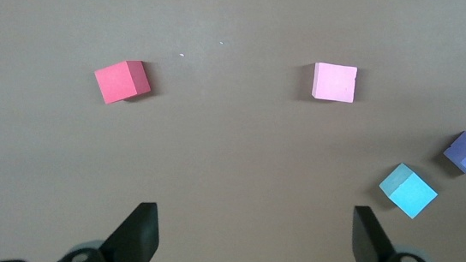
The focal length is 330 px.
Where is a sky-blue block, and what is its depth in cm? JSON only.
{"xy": [404, 187], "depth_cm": 56.8}
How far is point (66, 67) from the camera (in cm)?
62.1
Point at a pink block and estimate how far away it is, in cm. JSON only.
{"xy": [122, 80], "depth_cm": 57.0}
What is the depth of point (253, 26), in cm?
60.5
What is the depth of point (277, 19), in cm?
60.2
